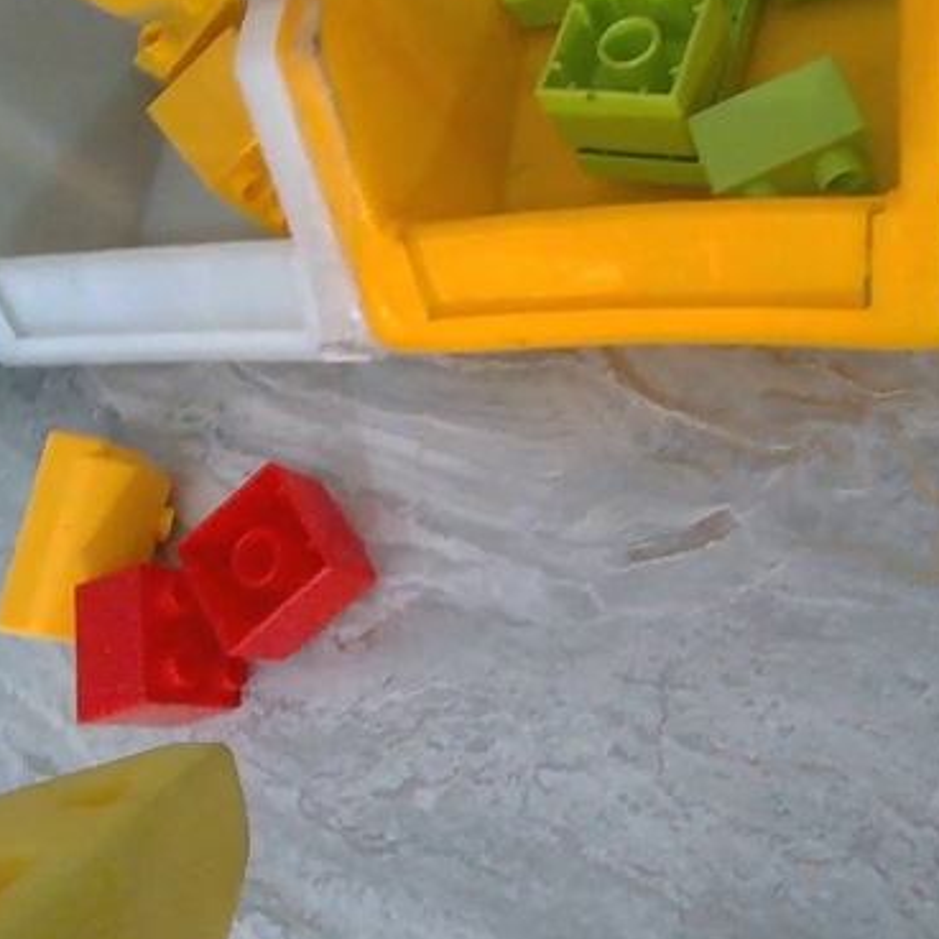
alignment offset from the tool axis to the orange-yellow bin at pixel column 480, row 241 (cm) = 2 left and 2 up
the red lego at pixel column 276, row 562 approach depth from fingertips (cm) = 11
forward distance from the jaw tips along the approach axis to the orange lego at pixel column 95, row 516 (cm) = 13
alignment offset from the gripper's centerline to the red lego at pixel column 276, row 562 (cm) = 7 left and 5 down
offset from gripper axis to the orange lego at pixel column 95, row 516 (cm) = 12 left and 5 down
